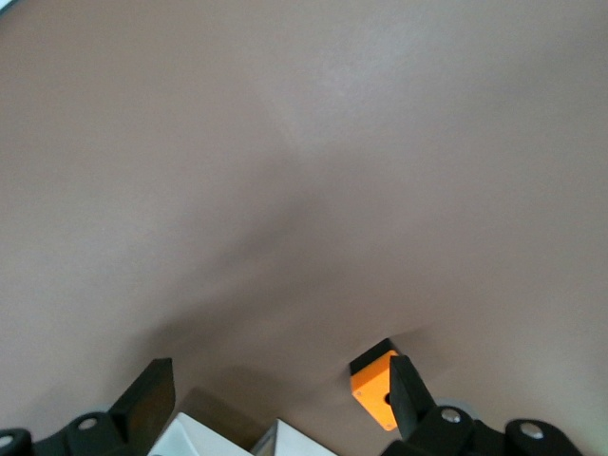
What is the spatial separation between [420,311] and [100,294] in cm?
44.8

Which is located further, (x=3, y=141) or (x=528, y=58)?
(x=3, y=141)

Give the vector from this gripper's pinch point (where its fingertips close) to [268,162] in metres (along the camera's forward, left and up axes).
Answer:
(0.293, 0.036, 0.142)

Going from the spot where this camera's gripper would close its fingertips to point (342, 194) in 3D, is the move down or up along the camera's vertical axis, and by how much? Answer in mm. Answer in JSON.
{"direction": "up", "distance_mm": 104}

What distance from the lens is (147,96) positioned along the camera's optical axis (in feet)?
1.45

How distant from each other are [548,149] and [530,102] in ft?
0.20

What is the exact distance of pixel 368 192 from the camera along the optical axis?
462mm

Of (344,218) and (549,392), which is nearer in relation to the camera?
(344,218)

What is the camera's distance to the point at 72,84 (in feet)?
1.44

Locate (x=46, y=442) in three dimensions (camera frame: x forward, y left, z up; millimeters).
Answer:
(102, 73, -60)

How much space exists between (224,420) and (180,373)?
0.10 m

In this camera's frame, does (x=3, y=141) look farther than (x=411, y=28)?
Yes

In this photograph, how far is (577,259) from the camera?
0.47 m

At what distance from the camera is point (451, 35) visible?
0.41 metres

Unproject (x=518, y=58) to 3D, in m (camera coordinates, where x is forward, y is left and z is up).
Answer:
(0.413, -0.241, 0.194)

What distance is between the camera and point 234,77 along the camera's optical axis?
43.1 centimetres

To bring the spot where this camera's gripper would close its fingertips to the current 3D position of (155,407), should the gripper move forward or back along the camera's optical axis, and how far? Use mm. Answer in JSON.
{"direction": "back", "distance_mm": 34}

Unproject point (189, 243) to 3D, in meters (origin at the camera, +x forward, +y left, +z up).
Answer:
(0.490, 0.156, -0.019)

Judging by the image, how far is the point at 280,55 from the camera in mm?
422

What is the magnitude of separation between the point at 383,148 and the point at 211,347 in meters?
0.36

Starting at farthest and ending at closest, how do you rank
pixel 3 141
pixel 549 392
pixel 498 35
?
pixel 549 392, pixel 3 141, pixel 498 35

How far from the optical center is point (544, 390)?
0.53 meters

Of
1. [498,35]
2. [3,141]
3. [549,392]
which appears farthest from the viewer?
[549,392]

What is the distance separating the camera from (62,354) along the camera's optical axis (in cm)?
54.5

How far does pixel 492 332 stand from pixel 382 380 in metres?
0.17

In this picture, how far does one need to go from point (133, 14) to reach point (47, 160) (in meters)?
0.21

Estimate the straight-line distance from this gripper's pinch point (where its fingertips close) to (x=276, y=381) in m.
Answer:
0.41
